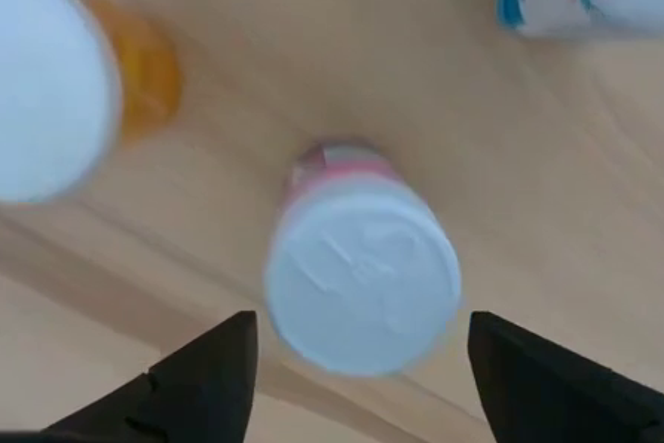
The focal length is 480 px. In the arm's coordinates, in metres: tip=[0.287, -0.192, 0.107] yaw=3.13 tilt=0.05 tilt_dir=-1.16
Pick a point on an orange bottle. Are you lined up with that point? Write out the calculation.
Orange bottle: at (15, 79)
Where the gripper would land: (368, 329)
Gap right in the picture ≈ -0.068 m
Gap up in the picture ≈ 0.053 m
Picture right, in the arm's axes = (cos(yaw), sin(yaw)) = (cos(3.13), sin(3.13)) = (-1.000, 0.012)
Picture up, in the arm's axes = (-sin(yaw), cos(yaw)) = (-0.012, -1.000)
Move = gap right × picture right + gap up × picture up = -0.068 × (-1.000, 0.012) + 0.053 × (-0.012, -1.000) = (0.067, -0.054) m
Target = tip + move = (0.287, -0.192) + (0.067, -0.054) = (0.354, -0.246) m
Distance to move = √(0.067² + (-0.054)²) = 0.086 m
Lined up (within 0.02 m)? 0.086 ≥ 0.02, so no
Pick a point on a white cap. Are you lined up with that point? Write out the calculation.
White cap: at (361, 298)
Where the gripper would land: (368, 329)
Gap right in the picture ≈ -0.002 m
Gap up in the picture ≈ 0.013 m
Picture right, in the arm's axes = (cos(yaw), sin(yaw)) = (cos(3.13), sin(3.13)) = (-1.000, 0.012)
Picture up, in the arm's axes = (-sin(yaw), cos(yaw)) = (-0.012, -1.000)
Move = gap right × picture right + gap up × picture up = -0.002 × (-1.000, 0.012) + 0.013 × (-0.012, -1.000) = (0.002, -0.013) m
Target = tip + move = (0.287, -0.192) + (0.002, -0.013) = (0.289, -0.205) m
Distance to move = √(0.002² + (-0.013)²) = 0.013 m
Lined up (within 0.02 m)? 0.013 < 0.02, so yes
